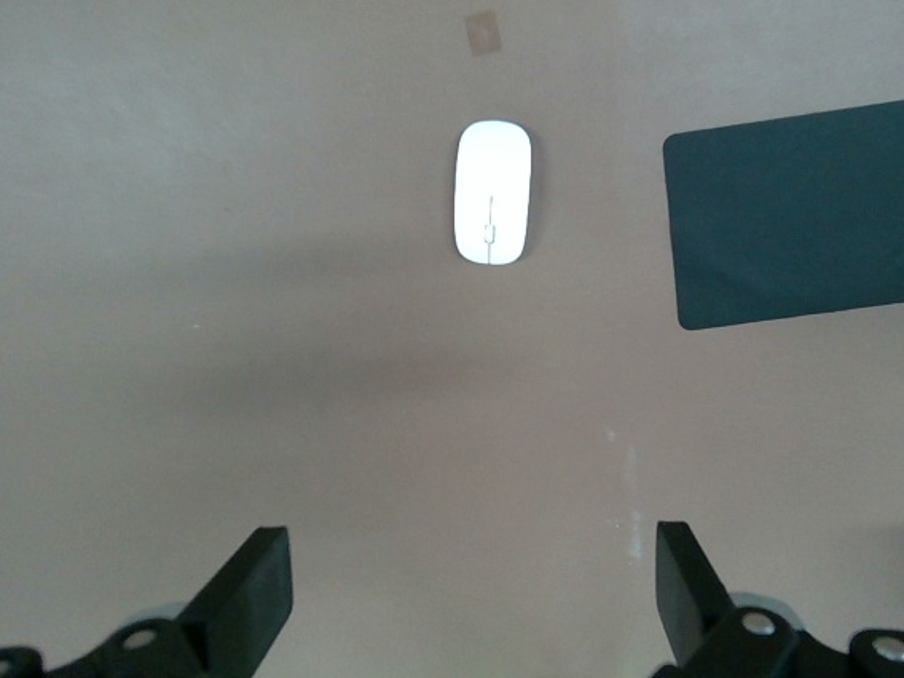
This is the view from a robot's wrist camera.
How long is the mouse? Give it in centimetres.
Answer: 11.2 cm
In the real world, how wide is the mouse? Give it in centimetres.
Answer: 5.9 cm
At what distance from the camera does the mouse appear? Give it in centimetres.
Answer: 48.1 cm
